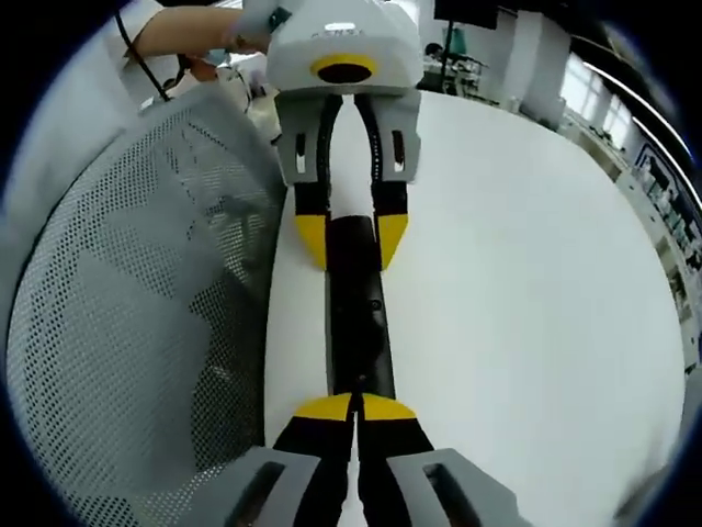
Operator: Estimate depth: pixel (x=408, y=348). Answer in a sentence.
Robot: Relative to the camera, pixel (x=408, y=348) sits at a depth of 16.4cm.
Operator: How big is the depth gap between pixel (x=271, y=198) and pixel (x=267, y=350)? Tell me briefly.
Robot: In this image, pixel (x=271, y=198) is behind pixel (x=267, y=350) by roughly 7.8cm.
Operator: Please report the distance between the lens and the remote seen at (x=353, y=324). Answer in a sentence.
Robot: The picture puts the remote seen at (x=353, y=324) at a depth of 17.1cm.
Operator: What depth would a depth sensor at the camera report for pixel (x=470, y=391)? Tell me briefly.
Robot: The distance from the camera to pixel (x=470, y=391) is 14.5cm.
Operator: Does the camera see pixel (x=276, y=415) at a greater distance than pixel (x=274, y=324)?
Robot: no
